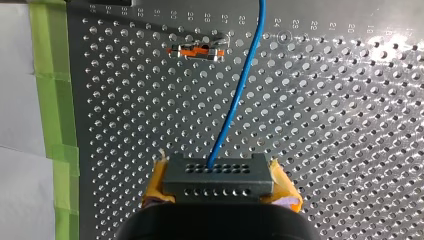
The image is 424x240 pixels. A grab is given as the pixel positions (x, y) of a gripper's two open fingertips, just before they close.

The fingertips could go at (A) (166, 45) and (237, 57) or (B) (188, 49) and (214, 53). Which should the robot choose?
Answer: A

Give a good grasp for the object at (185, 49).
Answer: [[201, 71], [202, 28]]

